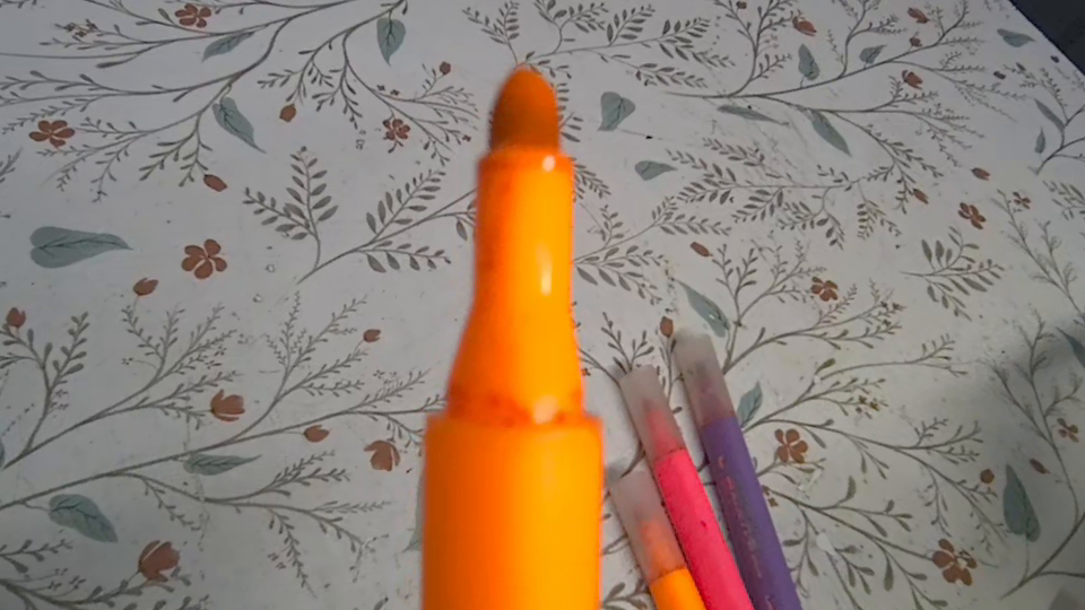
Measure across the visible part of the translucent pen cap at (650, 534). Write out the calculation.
True size ≈ 3.6 cm
Opposite edges: (626, 473), (666, 574)
Size in the image = √((666 − 626)² + (574 − 473)²) = 109 px
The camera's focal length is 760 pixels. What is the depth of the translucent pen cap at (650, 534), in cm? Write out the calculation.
Distance = focal length × true size / size in the image = 760 × 3.6 / 109 = 25.1 cm
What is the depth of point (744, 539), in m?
0.275
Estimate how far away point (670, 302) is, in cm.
33.5
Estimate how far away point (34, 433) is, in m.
0.243
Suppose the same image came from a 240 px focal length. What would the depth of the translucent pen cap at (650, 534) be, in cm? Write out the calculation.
Distance = focal length × true size / size in the image = 240 × 3.6 / 109 = 7.9 cm
